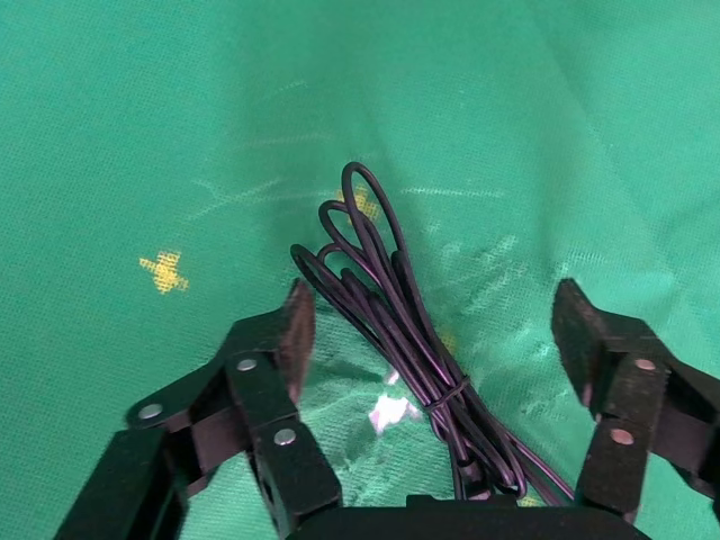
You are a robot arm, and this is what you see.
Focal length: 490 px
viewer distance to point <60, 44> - 16.7 centimeters
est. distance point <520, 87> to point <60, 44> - 15.7 centimeters
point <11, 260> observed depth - 15.6 centimeters
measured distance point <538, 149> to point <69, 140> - 15.8 centimeters
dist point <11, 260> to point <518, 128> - 17.1 centimeters
